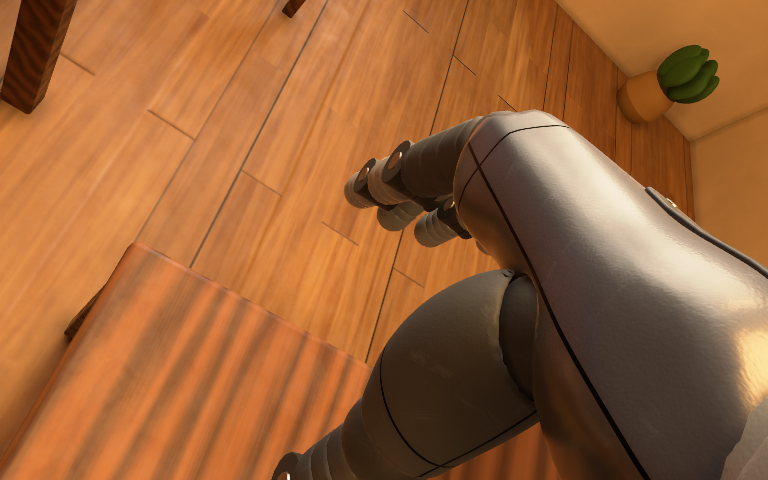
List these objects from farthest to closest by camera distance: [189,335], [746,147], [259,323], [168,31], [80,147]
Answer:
[746,147], [168,31], [80,147], [259,323], [189,335]

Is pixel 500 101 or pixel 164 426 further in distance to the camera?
pixel 500 101

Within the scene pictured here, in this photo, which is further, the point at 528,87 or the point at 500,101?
the point at 528,87

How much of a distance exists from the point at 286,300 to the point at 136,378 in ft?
2.32

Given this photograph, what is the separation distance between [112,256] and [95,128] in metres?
0.30

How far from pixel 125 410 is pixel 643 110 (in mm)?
2888

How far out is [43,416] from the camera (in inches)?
26.68

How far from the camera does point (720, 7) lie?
279.9 cm

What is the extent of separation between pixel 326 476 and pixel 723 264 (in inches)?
3.65

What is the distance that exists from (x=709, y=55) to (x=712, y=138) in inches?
21.69

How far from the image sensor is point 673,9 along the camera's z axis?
9.391ft

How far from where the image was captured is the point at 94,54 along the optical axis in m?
1.35

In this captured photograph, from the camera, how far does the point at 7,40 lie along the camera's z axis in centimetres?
124.5

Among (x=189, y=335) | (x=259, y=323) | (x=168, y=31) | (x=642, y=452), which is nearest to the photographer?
(x=642, y=452)

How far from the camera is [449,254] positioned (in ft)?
6.15

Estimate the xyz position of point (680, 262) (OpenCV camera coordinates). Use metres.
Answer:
(0.042, 0.003, 0.082)

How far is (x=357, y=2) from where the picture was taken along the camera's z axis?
200.4 cm

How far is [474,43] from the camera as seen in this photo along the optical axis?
7.794ft

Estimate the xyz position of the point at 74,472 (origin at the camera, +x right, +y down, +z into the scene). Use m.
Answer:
(-0.363, 0.272, 0.678)

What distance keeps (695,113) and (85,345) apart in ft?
11.40

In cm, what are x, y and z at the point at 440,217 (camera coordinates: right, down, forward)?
(2.2, -0.9, 22.1)

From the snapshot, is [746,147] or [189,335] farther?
[746,147]

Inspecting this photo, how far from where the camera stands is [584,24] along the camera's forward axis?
304.1 centimetres
